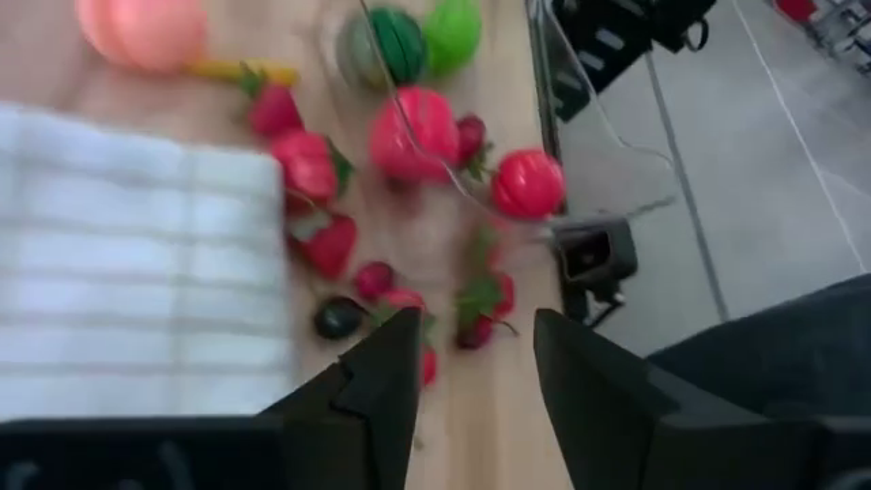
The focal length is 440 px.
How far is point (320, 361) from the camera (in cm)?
23.3
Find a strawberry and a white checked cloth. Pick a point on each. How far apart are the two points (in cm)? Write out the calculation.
Strawberry: at (321, 232), depth ≈ 23.3 cm
White checked cloth: at (146, 319), depth ≈ 18.2 cm
Gap in the image plane ≈ 7.1 cm
Depth gap = 23.3 − 18.2 = 5.1 cm
Total distance = √(gap in the image plane² + depth gap²) = √(7.1² + 5.1²) = 8.7 cm
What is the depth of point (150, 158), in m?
0.203
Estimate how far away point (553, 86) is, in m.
0.465
